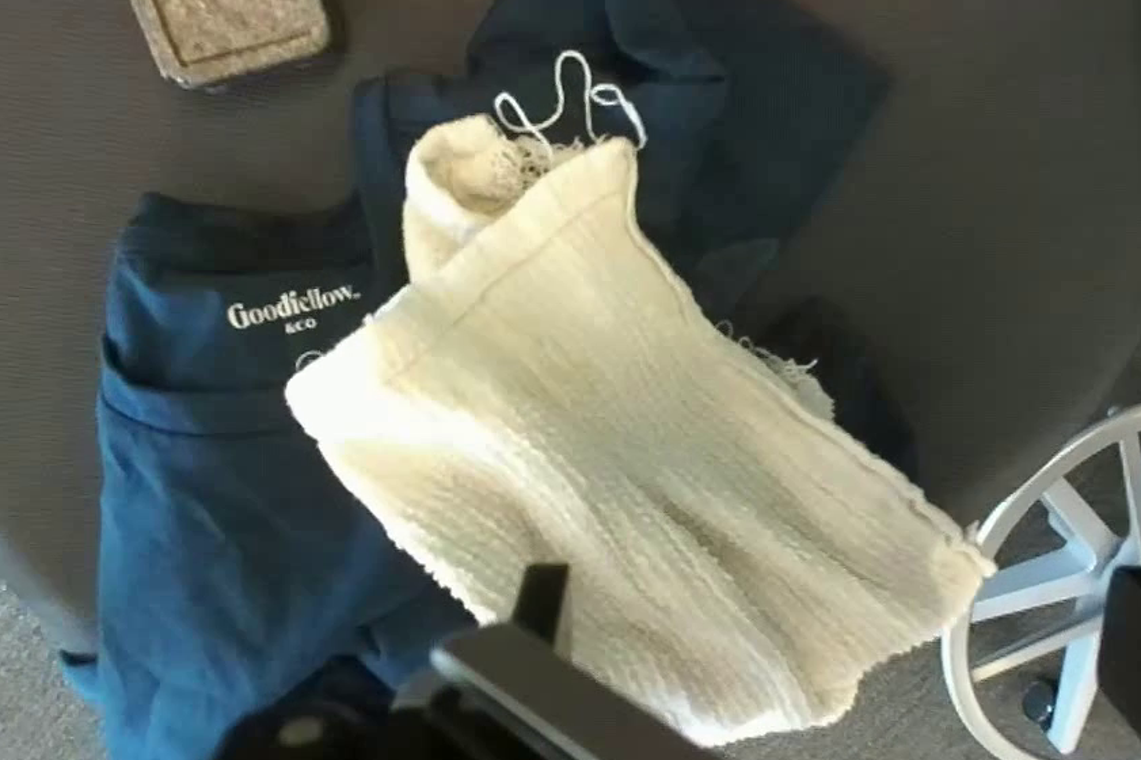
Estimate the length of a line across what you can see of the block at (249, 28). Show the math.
Real span: about 5.1 cm
Endpoints: (141, 28), (333, 28)
Span in pixels = 333 - 141 = 192 px
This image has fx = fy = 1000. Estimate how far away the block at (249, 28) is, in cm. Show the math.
Distance = focal length * real span / span in pixels = 1000 * 5.1 / 192 = 26.6 cm
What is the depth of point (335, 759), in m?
0.10
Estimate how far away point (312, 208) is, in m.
0.31
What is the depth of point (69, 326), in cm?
31.5
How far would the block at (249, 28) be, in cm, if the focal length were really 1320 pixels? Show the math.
Distance = focal length * real span / span in pixels = 1320 * 5.1 / 192 = 35.1 cm
